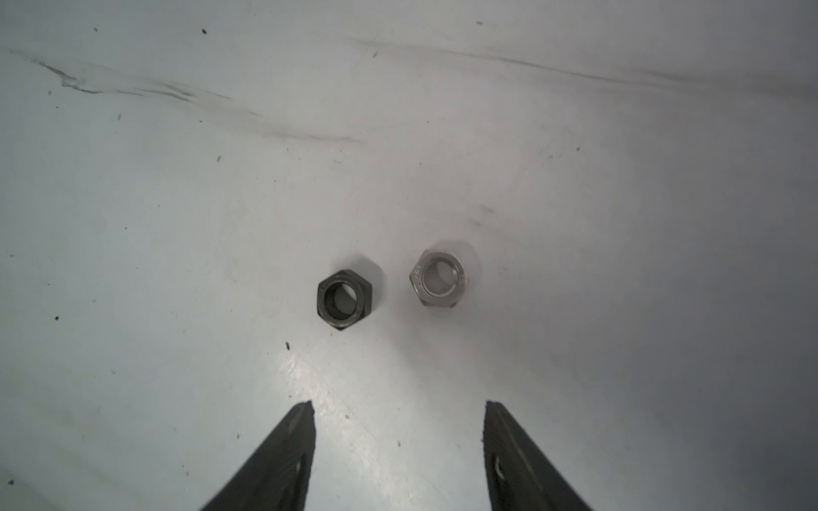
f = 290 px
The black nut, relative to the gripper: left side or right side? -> Left.
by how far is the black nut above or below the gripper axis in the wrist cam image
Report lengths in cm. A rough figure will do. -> Up 2 centimetres.
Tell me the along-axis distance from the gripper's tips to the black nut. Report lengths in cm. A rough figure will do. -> 5 centimetres.
